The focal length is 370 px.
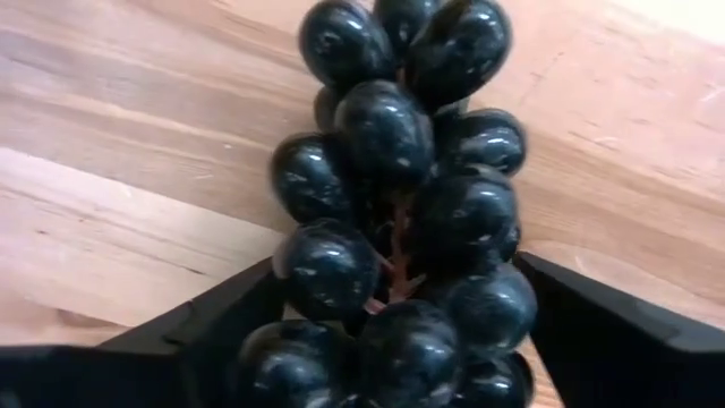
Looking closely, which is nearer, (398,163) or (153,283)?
(398,163)

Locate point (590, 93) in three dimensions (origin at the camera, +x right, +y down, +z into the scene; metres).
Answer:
(0.063, -0.031, 0.104)

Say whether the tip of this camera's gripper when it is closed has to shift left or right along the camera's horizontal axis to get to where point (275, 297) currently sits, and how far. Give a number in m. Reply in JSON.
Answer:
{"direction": "left", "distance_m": 0.035}

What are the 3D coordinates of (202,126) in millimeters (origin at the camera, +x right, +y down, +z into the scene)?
(-46, -21, 100)

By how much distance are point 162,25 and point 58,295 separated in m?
0.085

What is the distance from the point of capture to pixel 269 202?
0.347 ft

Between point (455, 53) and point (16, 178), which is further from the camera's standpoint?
point (16, 178)

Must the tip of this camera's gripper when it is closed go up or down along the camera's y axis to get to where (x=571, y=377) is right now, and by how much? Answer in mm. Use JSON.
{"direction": "down", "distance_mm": 20}

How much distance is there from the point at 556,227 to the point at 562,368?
4.5 centimetres

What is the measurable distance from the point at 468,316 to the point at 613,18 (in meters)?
0.092

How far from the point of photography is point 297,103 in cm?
10.0

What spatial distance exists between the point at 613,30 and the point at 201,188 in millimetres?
124

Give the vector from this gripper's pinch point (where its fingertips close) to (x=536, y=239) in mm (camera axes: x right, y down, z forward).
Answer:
(41, -7, 4)

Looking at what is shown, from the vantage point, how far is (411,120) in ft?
0.229

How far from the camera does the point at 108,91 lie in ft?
0.315

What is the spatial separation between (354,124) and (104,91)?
74mm

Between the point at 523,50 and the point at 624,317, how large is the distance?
7.2cm

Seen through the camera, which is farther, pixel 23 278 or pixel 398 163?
pixel 23 278

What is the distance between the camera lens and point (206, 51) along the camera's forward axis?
0.096 m

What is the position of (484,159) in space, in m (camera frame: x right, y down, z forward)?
(0.024, -0.009, 0.078)

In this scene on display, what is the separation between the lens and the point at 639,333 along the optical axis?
0.062m

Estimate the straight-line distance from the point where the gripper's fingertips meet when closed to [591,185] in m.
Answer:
0.062

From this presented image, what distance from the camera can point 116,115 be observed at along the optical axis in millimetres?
98

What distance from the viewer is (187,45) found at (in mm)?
95

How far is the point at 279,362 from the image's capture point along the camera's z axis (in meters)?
0.063
